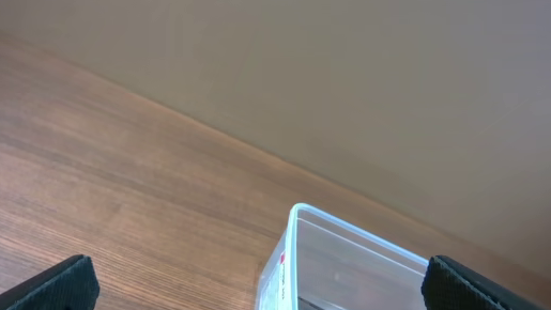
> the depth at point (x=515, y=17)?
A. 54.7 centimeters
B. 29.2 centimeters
A.
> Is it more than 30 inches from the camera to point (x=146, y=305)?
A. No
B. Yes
A.
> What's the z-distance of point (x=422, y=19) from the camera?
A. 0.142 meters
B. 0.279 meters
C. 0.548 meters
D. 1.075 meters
C.
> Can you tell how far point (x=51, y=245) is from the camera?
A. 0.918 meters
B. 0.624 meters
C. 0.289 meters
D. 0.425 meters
C.
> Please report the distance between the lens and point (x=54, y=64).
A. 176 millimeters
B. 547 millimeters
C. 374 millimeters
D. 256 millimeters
B.
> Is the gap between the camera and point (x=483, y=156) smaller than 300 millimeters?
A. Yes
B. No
B.
